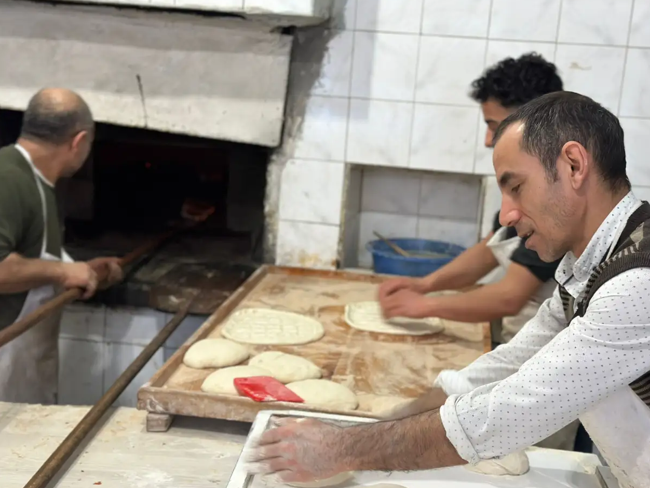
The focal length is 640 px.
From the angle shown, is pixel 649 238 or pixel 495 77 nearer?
pixel 649 238

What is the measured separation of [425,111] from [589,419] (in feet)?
5.83

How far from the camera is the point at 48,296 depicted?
2.43m

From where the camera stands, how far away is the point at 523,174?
109cm

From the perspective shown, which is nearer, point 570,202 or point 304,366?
point 570,202

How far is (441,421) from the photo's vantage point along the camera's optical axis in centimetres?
110

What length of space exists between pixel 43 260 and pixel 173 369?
80cm

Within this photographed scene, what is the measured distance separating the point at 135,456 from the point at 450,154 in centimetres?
173

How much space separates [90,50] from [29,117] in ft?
1.44

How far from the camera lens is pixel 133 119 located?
264 cm

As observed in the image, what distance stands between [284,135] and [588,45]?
4.20 ft

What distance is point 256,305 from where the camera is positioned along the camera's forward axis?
7.84 ft

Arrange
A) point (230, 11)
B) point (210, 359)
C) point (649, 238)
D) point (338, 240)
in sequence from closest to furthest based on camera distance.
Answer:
1. point (649, 238)
2. point (210, 359)
3. point (230, 11)
4. point (338, 240)

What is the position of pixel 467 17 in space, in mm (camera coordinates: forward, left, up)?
(2572, -571, 907)

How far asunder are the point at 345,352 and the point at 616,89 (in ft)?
5.01

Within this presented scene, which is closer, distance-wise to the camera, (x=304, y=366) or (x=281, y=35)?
(x=304, y=366)

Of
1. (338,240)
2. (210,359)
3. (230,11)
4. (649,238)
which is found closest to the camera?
(649,238)

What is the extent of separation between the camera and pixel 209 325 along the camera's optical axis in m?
2.12

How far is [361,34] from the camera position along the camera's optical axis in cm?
265

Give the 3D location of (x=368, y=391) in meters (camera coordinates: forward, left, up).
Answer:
(1.79, -0.12, -0.41)

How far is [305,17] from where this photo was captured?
2.23 metres

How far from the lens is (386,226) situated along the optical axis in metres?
3.08

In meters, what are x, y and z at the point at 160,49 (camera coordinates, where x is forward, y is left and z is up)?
(2.58, 0.66, 0.78)
